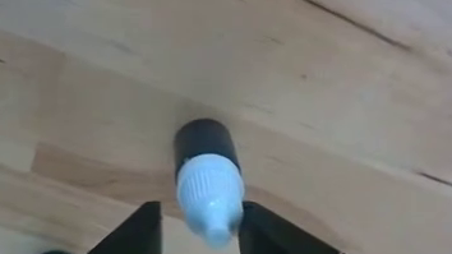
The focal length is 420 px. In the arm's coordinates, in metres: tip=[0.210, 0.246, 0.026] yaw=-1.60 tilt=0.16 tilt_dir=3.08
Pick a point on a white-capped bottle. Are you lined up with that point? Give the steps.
White-capped bottle: pixel (207, 186)
Spot straight below the gripper: (210, 225)
Error right in the image ≈ -0.001 m
Error up in the image ≈ 0.013 m
Image right, in the arm's axes = (cos(yaw), sin(yaw)) = (cos(-1.60), sin(-1.60)) = (-0.029, -1.000)
Image up, in the arm's axes = (-sin(yaw), cos(yaw)) = (1.000, -0.029)
Move = error right × image right + error up × image up = -0.001 × (-0.029, -1.000) + 0.013 × (1.000, -0.029) = (0.013, 0.001) m
Goal = tip + move = (0.210, 0.246) + (0.013, 0.001) = (0.223, 0.247) m
Distance to move = √(0.013² + 0.001²) = 0.013 m
Lined up (within 0.02 m)? 0.013 < 0.02, so yes
